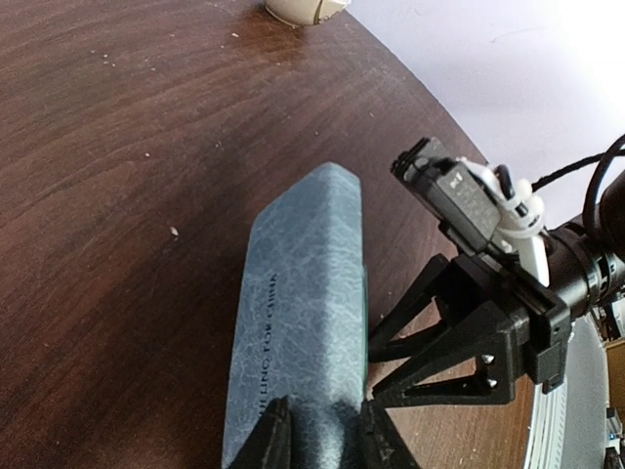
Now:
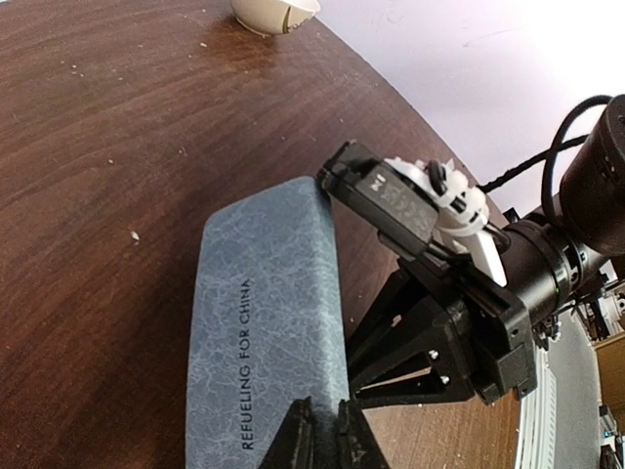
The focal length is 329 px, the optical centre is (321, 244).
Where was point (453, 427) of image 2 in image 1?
[470, 422]
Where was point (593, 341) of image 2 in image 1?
[603, 341]
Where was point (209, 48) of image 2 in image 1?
[241, 38]
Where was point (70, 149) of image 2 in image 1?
[105, 142]
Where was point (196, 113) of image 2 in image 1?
[231, 106]
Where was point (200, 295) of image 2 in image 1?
[246, 295]
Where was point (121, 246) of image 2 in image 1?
[160, 242]
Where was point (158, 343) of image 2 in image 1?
[199, 339]
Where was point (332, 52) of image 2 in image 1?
[360, 44]
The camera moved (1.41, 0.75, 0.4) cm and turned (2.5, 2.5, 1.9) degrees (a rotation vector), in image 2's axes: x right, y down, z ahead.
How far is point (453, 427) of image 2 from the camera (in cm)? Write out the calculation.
Same point in image 1: (470, 422)
Lens distortion: too large to triangulate
Depth by eye: about 23.6 cm
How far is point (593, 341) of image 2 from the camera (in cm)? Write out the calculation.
Same point in image 1: (603, 341)
Lens distortion: too large to triangulate
Depth by eye: about 74.3 cm
